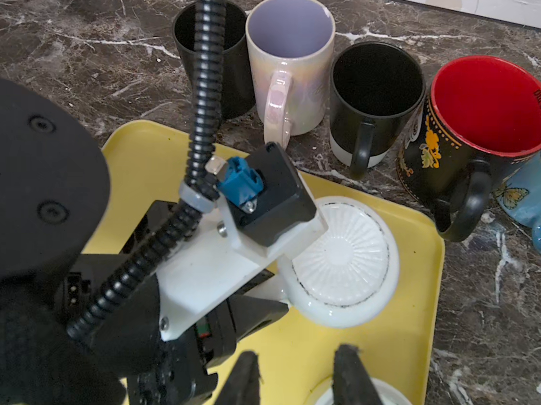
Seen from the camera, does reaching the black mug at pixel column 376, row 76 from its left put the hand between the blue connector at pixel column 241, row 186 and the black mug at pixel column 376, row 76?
yes
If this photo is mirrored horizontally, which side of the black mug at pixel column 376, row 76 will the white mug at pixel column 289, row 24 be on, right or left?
right
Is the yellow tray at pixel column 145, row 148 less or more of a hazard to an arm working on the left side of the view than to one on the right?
more
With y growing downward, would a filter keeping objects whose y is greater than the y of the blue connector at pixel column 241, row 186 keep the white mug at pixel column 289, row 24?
no
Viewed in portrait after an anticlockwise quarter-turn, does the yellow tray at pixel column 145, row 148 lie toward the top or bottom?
bottom
